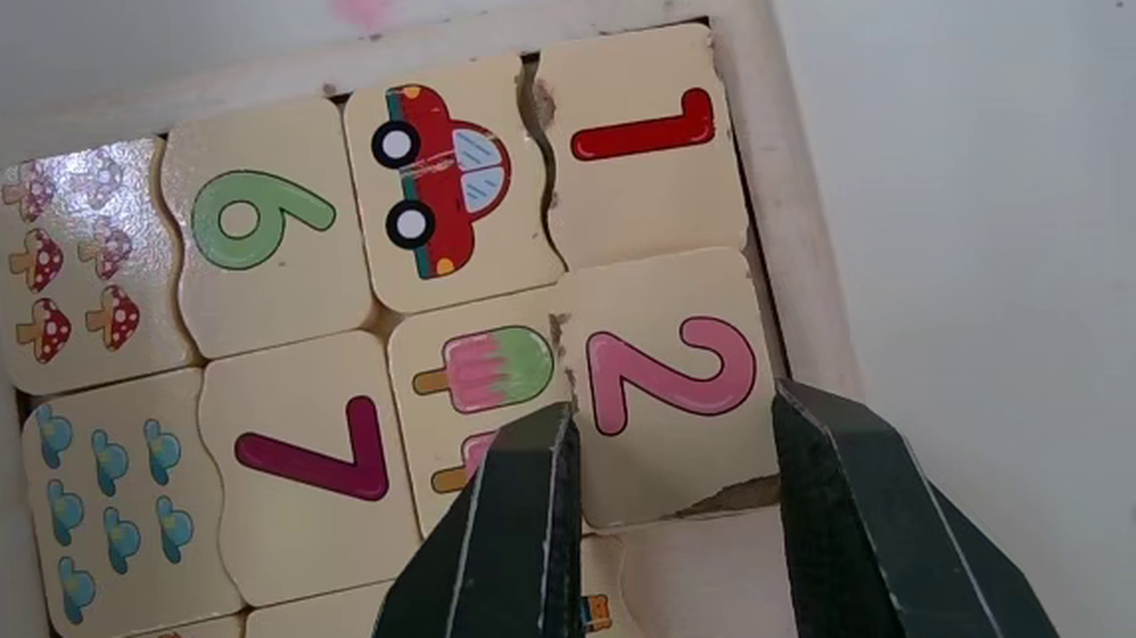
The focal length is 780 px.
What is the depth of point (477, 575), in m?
0.067
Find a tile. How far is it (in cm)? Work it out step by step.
Location: (259, 185)
Opposite edges: (241, 112), (284, 343)
Apparent size = √((284 − 241)² + (343 − 112)²) = 235 px
Actual size ≈ 3.5 cm
Depth = focal length × actual size / apparent size = 780 × 3.5 / 235 = 11.6 cm
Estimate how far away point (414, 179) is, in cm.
11.2
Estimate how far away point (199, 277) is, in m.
0.113
